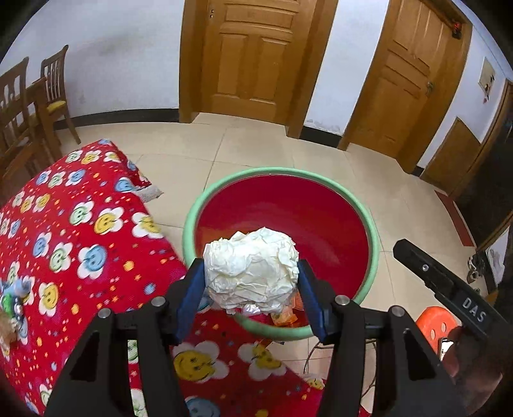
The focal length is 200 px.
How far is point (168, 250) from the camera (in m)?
0.164
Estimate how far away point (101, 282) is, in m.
0.126
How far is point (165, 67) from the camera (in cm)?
105.1
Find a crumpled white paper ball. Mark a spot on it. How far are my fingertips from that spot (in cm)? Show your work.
Where the fingertips would meet: pixel (253, 263), depth ≈ 13.1 cm
Crumpled white paper ball: pixel (252, 273), depth ≈ 10.6 cm
Forward = object depth - fingertip depth = 10.6 - 13.1 = -2.5 cm
Right of the fingertips ≈ -0.1 cm
Down from the fingertips ≈ -0.1 cm
Straight-line distance = sqrt(forward^2 + right^2 + down^2) = sqrt((-2.5)^2 + (-0.1)^2 + (-0.1)^2) = 2.5 cm
